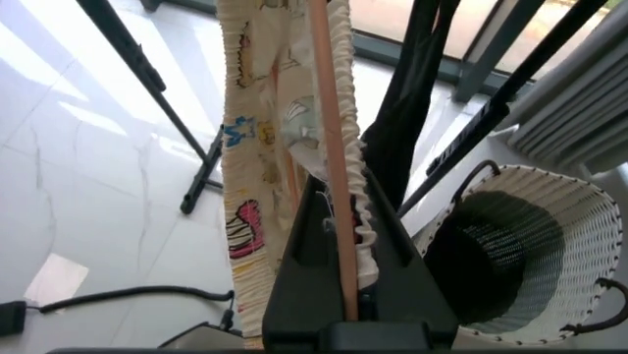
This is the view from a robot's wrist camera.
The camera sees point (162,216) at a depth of 1.41 m.
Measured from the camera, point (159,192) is 1.46 m away.
